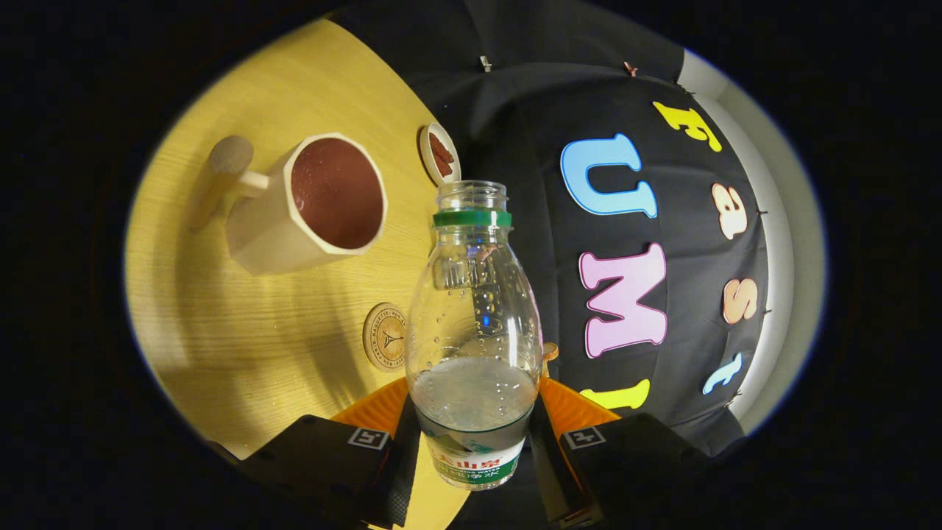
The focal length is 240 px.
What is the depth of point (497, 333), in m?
0.087
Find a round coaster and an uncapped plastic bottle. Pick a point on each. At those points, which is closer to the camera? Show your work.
Round coaster: pixel (385, 336), depth ≈ 25.8 cm
Uncapped plastic bottle: pixel (473, 316), depth ≈ 8.7 cm
Depths: 8.7 < 25.8
Closer: uncapped plastic bottle
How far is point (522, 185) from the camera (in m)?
0.654
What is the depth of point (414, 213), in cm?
43.6
